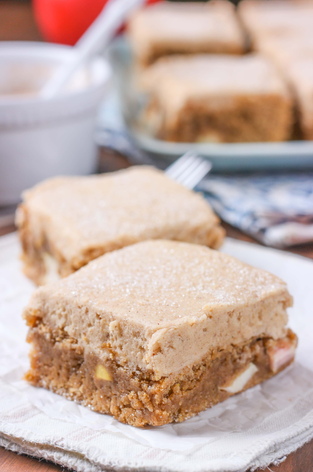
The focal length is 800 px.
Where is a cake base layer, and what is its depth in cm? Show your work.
Pixel: (140, 385)
Opposite edges: (25, 377), (291, 360)
Size in the image = sqrt((291 - 25)^2 + (377 - 360)^2) = 267 px
Actual size: about 7.3 cm
Distance = focal length * actual size / size in the image = 800 * 7.3 / 267 = 21.9 cm
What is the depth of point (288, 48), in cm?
44.8
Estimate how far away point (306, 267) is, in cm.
28.1
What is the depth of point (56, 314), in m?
0.22
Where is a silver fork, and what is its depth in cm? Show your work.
Pixel: (189, 169)
Opposite edges: (166, 175), (211, 164)
Size in the image = sqrt((211 - 166)^2 + (175 - 164)^2) = 46 px
Actual size: about 1.9 cm
Distance = focal length * actual size / size in the image = 800 * 1.9 / 46 = 33.0 cm
